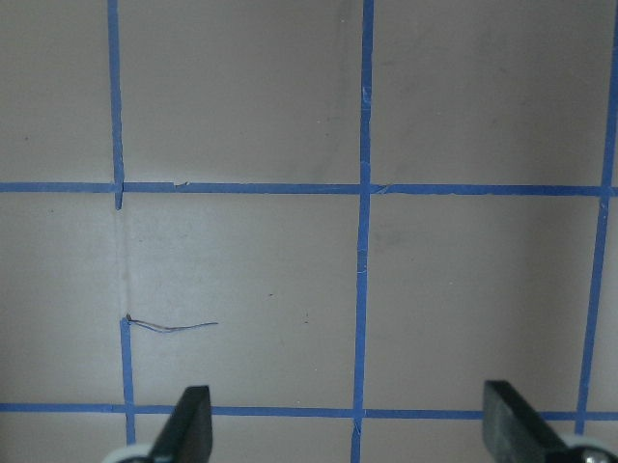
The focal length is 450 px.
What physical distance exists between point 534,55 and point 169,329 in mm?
453

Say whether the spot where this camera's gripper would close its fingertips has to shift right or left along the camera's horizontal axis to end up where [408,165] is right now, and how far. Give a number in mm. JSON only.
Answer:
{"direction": "right", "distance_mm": 85}

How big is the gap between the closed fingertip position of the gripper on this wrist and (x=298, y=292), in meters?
0.30

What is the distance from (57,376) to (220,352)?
0.18m

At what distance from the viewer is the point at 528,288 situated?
45.9 centimetres

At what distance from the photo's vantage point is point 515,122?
1.425 ft

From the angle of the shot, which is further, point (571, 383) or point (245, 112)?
point (571, 383)

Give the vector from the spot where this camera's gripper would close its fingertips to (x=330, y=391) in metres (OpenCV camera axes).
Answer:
(0.009, 0.113, 0.319)

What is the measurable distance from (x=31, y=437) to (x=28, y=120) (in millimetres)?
344

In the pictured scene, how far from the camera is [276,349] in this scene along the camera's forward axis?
0.47 meters

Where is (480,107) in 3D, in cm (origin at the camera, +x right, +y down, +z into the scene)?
(16.3, -12.0, 43.3)

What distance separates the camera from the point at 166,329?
0.47m

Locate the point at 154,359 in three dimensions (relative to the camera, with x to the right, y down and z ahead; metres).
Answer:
(-0.167, 0.136, 0.477)

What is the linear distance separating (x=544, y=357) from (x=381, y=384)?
0.17 m

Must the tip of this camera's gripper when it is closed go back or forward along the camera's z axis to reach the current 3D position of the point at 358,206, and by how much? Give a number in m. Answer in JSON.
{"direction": "forward", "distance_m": 0.289}

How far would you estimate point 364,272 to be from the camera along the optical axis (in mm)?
459

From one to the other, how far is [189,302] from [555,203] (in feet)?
1.26

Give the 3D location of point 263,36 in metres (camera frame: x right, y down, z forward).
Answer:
(-0.045, -0.186, 0.427)

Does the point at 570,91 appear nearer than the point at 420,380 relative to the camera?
Yes

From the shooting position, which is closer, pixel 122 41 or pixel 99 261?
pixel 122 41

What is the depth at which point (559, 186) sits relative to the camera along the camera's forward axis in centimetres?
44.2

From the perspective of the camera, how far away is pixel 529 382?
18.64 inches

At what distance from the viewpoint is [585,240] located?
45.0 centimetres

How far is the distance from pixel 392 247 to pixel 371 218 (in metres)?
0.04

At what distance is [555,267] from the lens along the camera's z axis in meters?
0.46
